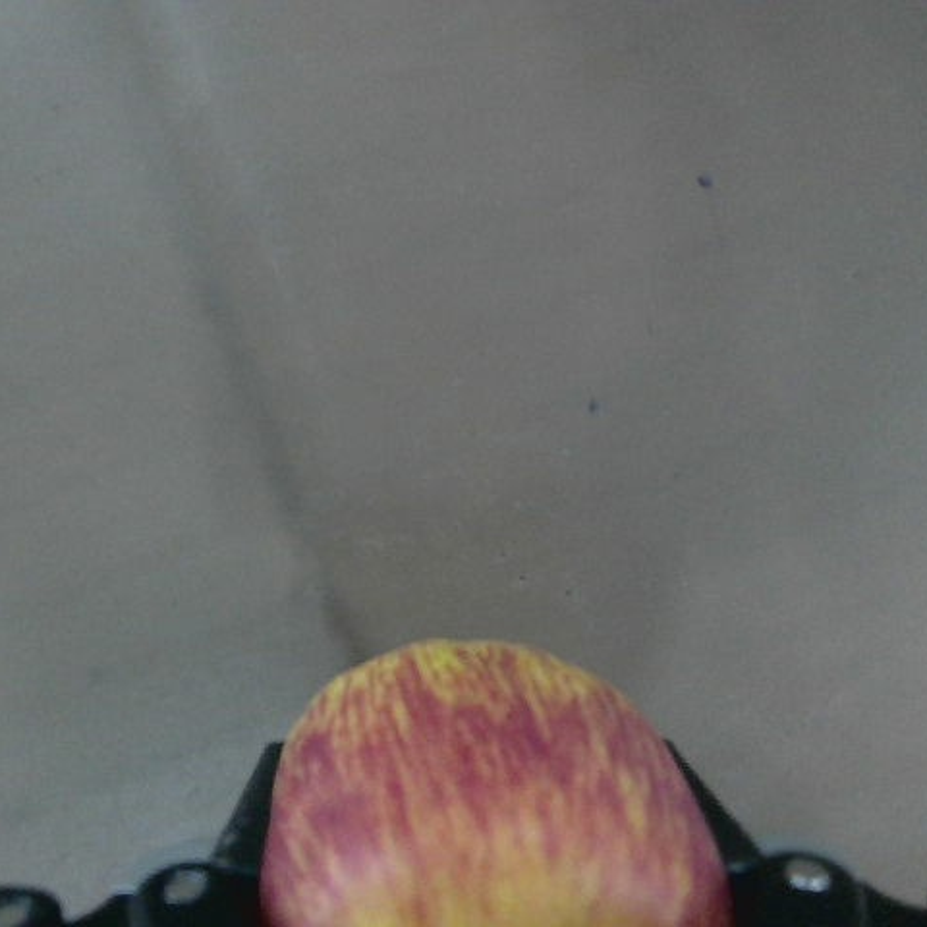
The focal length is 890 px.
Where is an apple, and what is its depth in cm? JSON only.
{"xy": [470, 783], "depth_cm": 10.1}
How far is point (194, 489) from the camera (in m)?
0.168
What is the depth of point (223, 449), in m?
0.168
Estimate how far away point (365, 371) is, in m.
0.167
